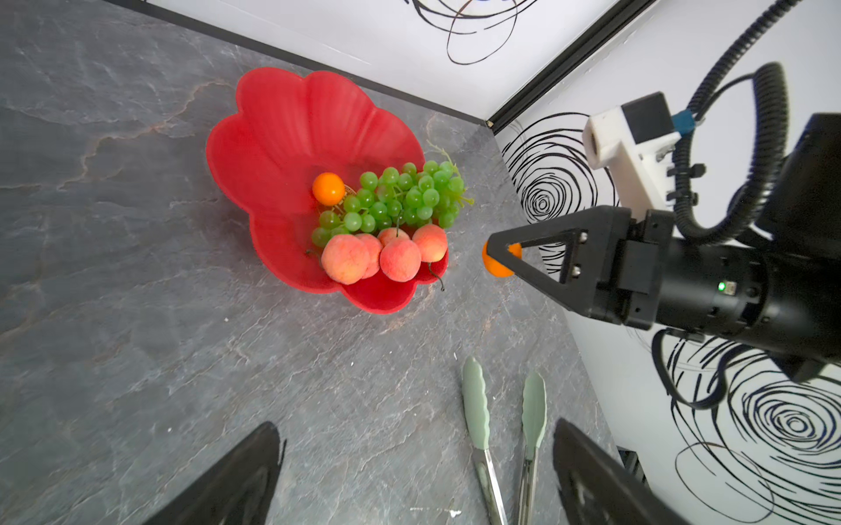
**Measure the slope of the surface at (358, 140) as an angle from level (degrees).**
46

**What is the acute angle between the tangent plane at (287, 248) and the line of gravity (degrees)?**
48

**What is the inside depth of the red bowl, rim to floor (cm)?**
5.0

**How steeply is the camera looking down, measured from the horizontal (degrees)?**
45

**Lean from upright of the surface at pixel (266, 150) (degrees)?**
45

